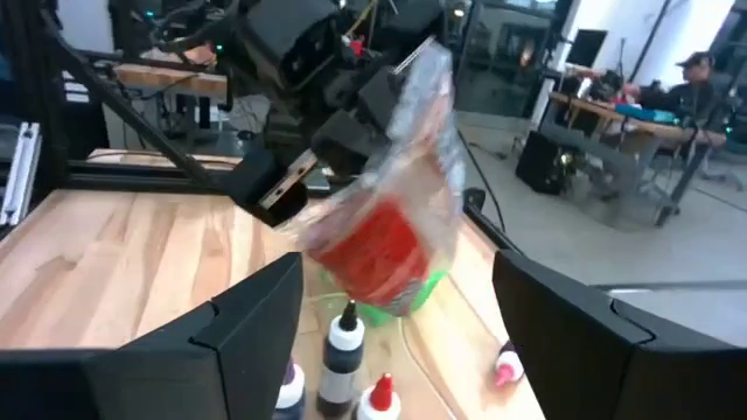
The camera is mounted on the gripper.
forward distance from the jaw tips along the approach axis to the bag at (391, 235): 2.0 inches
